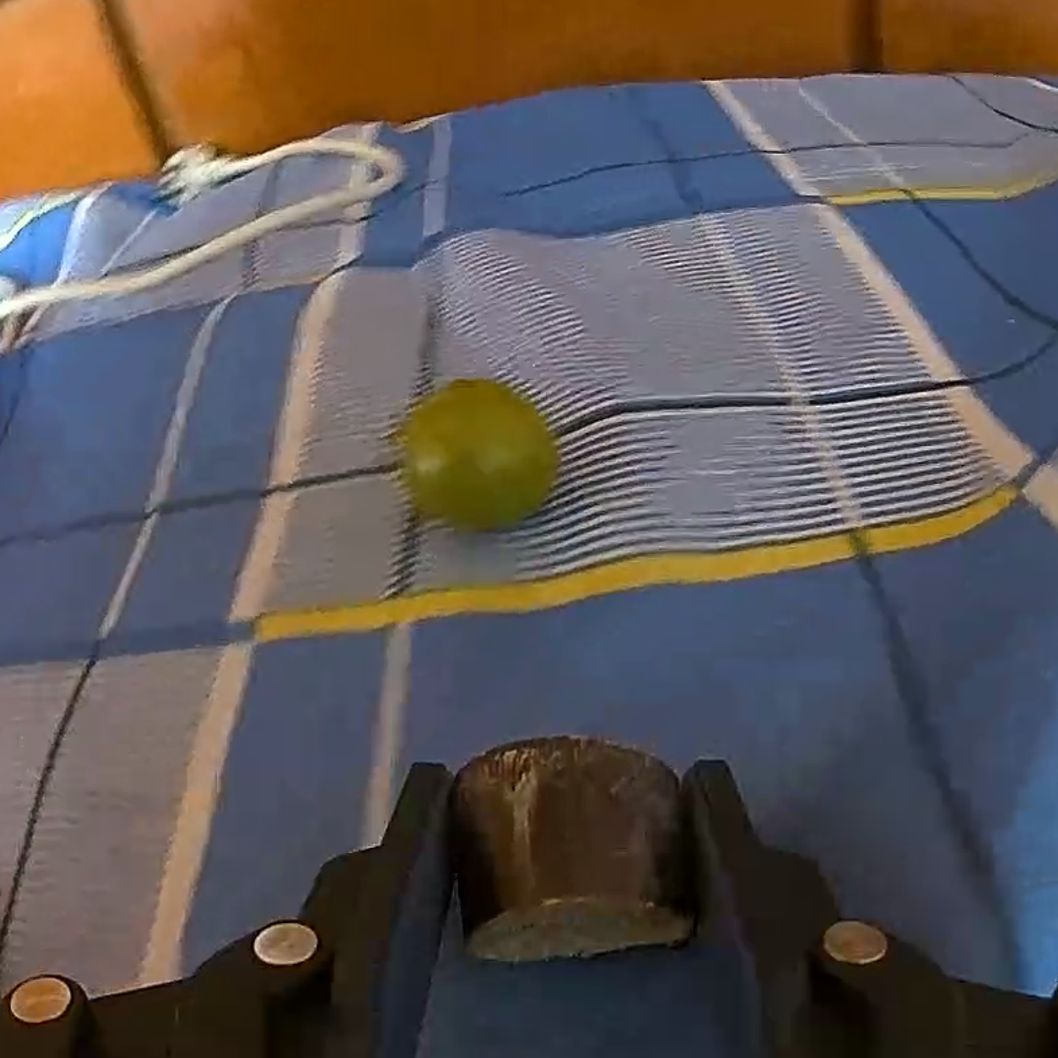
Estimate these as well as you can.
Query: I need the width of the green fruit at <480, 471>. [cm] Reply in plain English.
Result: The real-world width of the green fruit at <480, 471> is close to 3.3 centimetres.
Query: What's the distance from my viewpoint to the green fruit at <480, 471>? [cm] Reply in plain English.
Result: The camera is separated from the green fruit at <480, 471> by 16.2 centimetres.
